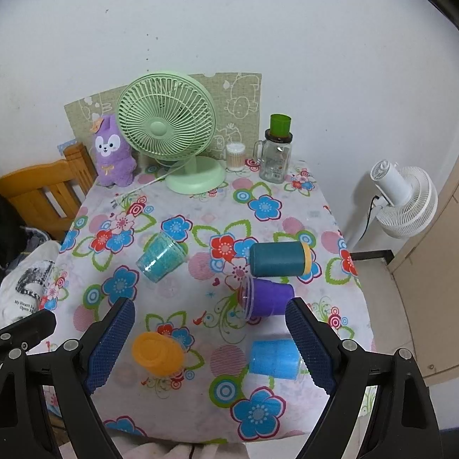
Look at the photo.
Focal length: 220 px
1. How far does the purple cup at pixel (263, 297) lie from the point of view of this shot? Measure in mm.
~312 mm
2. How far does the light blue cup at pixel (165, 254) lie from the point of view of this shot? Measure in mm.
~380 mm
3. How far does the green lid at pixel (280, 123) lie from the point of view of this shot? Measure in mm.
~445 mm
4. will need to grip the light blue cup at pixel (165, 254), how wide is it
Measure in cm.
~8.1 cm
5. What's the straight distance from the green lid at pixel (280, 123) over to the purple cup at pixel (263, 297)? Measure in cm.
~39.9 cm
